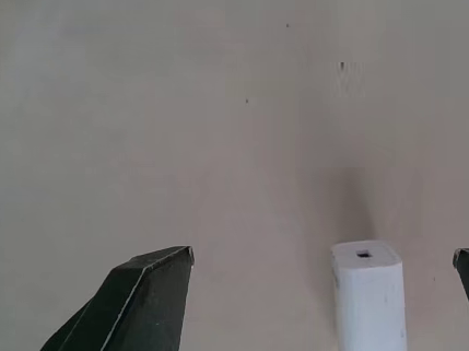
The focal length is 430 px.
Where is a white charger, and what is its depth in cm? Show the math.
Position in the image: (368, 309)
Edge pixels: (337, 326), (405, 321)
Size in the image = √((405 - 337)² + (326 - 321)²) = 68 px
Physical size ≈ 2.3 cm
Depth = focal length × physical size / size in the image = 430 × 2.3 / 68 = 14.5 cm
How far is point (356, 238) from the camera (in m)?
0.174
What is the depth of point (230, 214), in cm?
17.3
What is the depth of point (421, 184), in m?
0.169
